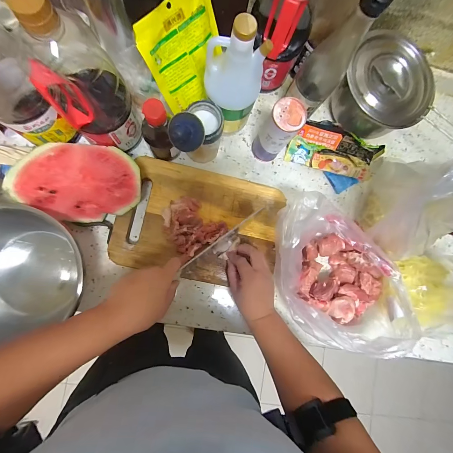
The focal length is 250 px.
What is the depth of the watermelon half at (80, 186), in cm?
39.9
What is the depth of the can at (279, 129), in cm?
44.1
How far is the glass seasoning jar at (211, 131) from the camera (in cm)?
43.6
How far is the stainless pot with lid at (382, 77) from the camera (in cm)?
48.1
